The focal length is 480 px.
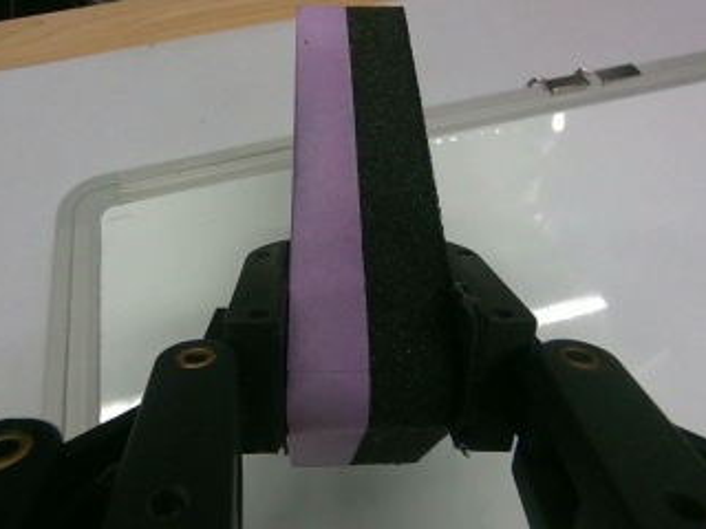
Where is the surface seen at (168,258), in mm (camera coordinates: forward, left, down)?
(175, 70, -2)

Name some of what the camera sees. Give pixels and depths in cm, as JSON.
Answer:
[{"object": "eraser block", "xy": [358, 221], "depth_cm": 8.0}]

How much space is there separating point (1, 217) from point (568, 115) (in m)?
0.252

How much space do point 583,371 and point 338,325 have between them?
0.034m

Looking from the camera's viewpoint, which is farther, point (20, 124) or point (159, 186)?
point (20, 124)

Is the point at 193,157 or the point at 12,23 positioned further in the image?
the point at 12,23

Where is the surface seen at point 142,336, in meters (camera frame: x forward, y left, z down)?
(0.159, 0.072, 0.025)

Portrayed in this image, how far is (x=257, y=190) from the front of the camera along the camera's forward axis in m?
0.193

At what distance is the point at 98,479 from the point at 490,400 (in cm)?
5.7

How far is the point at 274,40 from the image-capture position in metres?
0.266

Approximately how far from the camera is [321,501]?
0.134 metres

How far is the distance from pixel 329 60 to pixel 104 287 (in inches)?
4.82

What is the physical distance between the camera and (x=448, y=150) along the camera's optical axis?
0.673 feet

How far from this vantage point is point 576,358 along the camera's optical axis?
0.072 metres

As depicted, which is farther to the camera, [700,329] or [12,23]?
[12,23]

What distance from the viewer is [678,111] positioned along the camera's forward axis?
21.8 centimetres

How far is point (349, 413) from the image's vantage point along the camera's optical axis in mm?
72

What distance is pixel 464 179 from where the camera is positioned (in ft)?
0.646
